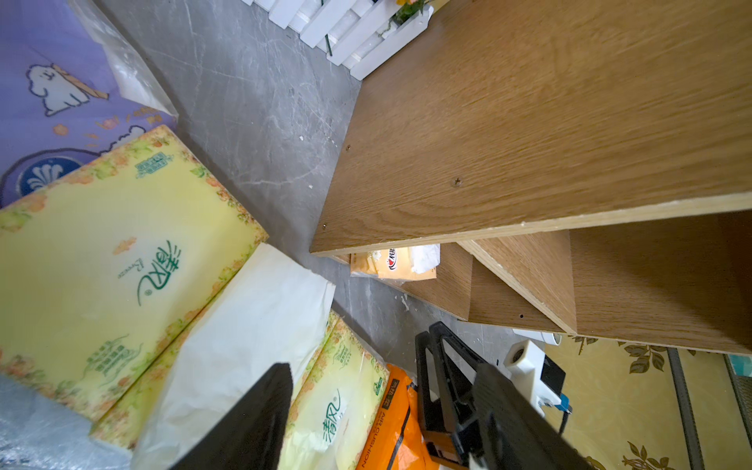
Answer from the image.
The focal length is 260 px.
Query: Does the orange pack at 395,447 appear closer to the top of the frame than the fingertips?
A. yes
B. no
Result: B.
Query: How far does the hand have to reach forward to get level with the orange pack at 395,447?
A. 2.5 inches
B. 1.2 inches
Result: A.
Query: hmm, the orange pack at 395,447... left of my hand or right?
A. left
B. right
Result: B.
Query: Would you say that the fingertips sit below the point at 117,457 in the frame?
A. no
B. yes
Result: A.
